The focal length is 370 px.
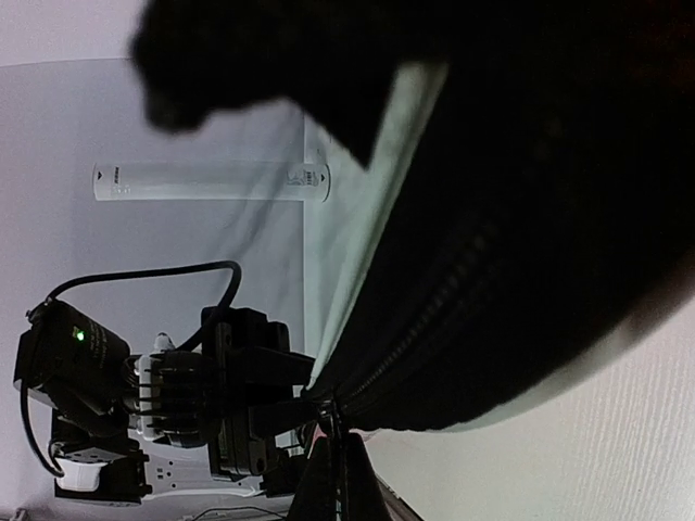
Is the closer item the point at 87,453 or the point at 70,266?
the point at 87,453

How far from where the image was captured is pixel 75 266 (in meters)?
0.596

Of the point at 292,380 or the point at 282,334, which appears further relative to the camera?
the point at 282,334

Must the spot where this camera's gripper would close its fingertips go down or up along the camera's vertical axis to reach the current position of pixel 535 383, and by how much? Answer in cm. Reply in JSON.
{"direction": "down", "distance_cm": 3.7}

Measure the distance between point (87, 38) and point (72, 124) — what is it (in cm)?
17.4

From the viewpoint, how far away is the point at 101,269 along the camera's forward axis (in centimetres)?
61.8

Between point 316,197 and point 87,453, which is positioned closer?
point 87,453

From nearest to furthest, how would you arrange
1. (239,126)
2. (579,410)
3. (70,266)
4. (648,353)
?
(648,353), (579,410), (70,266), (239,126)

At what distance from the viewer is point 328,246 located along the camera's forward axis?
643mm

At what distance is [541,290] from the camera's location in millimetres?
213

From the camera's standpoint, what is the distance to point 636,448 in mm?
160

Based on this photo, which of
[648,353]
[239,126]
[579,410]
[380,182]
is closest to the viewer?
[648,353]

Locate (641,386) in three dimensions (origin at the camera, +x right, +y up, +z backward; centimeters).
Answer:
(18.1, -7.5, -16.4)

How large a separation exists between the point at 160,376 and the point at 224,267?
2.047 ft

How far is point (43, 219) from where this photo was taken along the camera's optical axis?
1.852ft

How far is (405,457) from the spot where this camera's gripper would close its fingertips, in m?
0.377

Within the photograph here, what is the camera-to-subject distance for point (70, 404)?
0.167m

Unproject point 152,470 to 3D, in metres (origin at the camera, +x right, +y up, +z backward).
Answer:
(-0.262, -0.292, -0.420)

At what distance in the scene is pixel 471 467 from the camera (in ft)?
0.992

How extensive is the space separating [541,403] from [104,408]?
299mm

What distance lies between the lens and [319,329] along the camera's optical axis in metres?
0.689

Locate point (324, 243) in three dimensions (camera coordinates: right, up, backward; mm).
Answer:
(-28, 31, -657)

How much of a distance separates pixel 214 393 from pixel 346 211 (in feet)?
1.479

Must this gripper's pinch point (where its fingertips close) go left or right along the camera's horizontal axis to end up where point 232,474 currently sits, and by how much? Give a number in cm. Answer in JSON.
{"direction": "left", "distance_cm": 5.9}

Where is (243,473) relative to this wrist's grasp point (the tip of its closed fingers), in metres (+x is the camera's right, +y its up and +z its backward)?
(-0.052, -0.065, -0.085)

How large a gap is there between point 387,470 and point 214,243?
51.6 cm

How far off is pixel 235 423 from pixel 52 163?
2.281 feet
